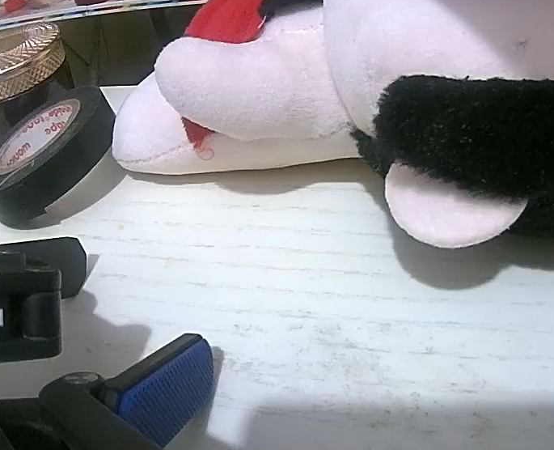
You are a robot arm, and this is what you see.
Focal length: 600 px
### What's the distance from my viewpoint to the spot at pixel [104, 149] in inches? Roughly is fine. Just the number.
8

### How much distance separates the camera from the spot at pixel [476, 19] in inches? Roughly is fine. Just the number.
5

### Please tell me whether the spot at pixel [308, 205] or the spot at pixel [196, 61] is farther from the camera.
spot at pixel [308, 205]

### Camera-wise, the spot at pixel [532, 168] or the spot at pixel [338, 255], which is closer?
spot at pixel [532, 168]

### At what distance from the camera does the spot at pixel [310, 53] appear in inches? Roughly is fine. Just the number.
6

